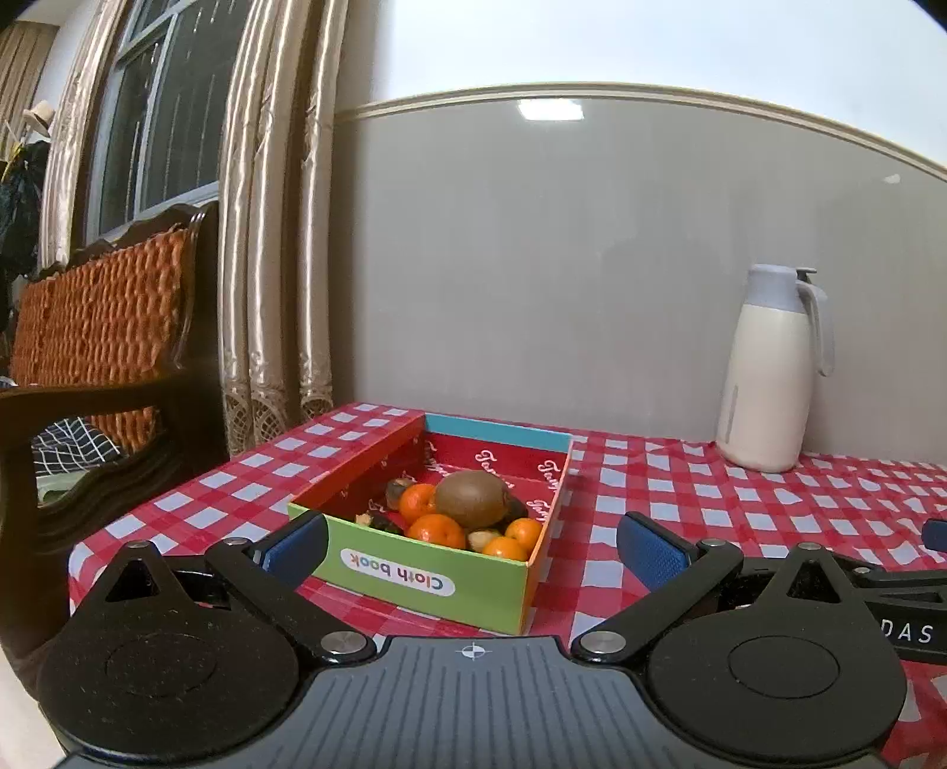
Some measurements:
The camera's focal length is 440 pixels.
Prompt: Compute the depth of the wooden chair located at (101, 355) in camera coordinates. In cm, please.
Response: approx. 78.2 centimeters

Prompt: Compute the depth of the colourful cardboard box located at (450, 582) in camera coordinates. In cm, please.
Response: approx. 24.3 centimeters

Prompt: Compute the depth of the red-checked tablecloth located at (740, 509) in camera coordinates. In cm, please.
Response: approx. 39.4 centimeters

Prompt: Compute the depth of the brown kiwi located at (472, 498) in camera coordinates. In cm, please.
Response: approx. 31.3 centimeters

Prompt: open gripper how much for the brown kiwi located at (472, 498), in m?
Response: approx. 0.054 meters

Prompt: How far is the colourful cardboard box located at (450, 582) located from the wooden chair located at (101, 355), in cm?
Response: approx. 105.7 centimeters

